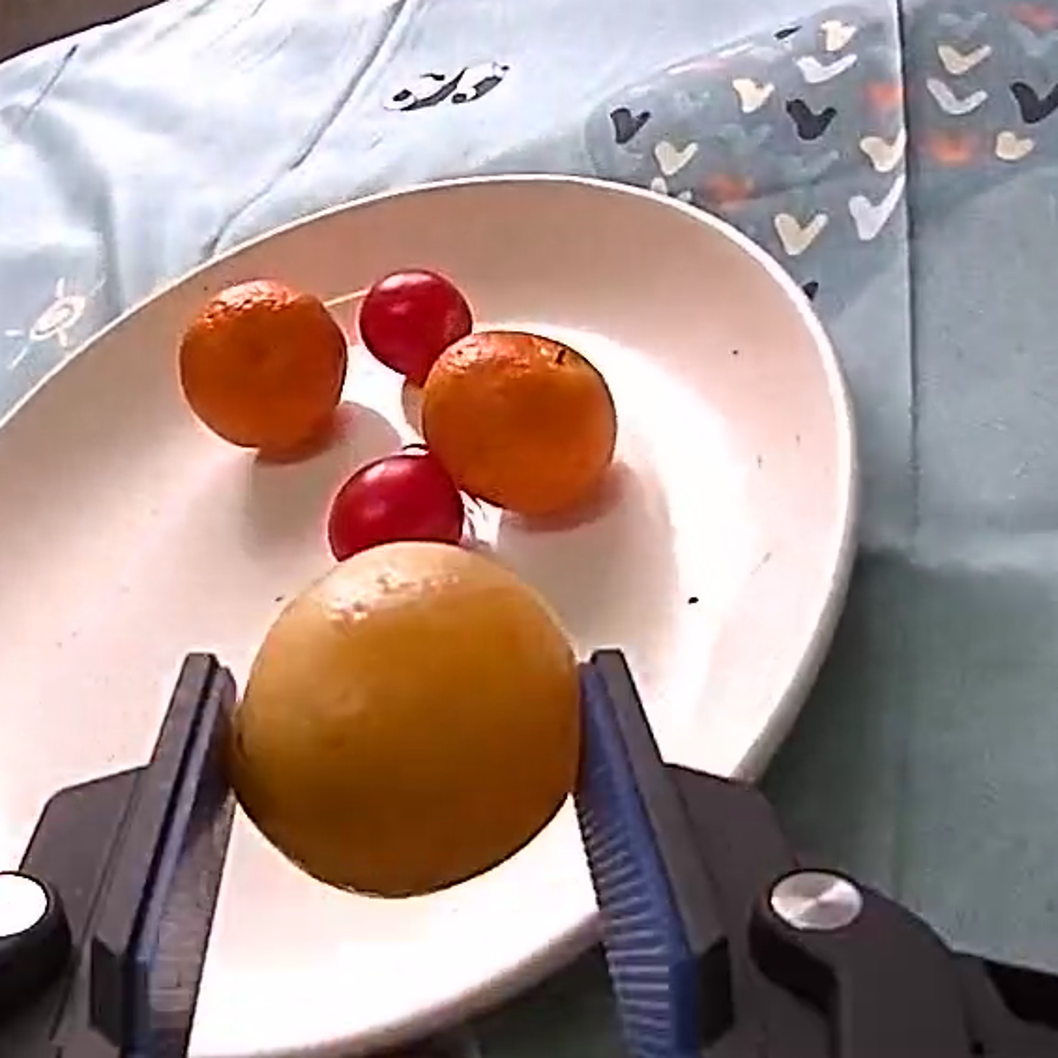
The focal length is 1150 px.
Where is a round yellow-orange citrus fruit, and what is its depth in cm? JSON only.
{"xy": [407, 712], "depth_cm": 10.4}
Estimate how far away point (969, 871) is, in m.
0.17
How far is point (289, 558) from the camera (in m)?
0.29
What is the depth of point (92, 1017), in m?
0.07
